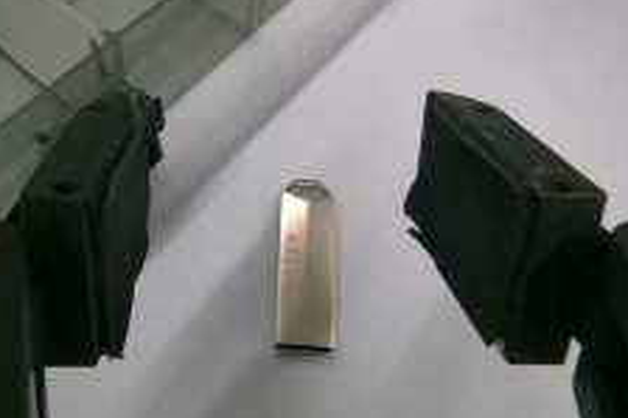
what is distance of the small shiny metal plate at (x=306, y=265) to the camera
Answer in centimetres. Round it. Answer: 13 centimetres
